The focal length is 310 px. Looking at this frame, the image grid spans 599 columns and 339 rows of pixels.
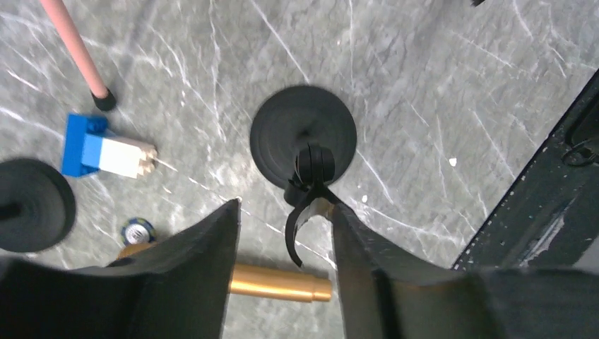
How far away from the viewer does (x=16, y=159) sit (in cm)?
33.3

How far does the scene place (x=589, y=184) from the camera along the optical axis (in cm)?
33.9

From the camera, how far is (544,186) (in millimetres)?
341

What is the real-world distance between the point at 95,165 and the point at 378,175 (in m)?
0.300

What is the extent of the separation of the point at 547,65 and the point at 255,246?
37.6 centimetres

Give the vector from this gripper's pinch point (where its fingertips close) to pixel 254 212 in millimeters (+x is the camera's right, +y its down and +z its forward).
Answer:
(-44, 29, 201)

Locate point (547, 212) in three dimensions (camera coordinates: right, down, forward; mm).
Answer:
(284, 47, 345)

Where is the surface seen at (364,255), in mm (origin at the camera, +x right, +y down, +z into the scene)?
(18, 23, 83)

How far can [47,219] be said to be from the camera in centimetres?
33.8

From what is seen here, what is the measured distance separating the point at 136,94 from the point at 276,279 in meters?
0.253

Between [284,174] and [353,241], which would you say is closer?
[353,241]

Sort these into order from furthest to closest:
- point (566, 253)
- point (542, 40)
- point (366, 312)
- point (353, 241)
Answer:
point (566, 253) > point (542, 40) > point (353, 241) > point (366, 312)

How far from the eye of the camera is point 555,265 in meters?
0.353

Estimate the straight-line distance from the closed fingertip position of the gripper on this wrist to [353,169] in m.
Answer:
0.205

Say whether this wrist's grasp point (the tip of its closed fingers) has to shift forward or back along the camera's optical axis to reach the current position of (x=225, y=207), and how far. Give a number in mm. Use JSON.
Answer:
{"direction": "back", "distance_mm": 19}

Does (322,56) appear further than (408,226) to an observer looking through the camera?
No

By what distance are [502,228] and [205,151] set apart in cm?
35.2

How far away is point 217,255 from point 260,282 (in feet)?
0.814

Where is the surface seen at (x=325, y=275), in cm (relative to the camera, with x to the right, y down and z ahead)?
(3.2, 12.3, 36.2)

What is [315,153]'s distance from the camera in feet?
0.504

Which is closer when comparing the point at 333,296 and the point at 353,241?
the point at 353,241

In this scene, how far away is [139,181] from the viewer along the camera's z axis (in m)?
0.345

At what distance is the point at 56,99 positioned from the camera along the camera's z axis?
0.332 meters

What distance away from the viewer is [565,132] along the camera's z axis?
332 mm

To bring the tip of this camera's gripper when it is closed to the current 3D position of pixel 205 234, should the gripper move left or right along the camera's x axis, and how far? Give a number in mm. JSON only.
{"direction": "left", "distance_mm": 24}

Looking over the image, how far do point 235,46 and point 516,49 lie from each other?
29.8 centimetres

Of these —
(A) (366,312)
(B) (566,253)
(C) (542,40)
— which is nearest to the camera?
(A) (366,312)
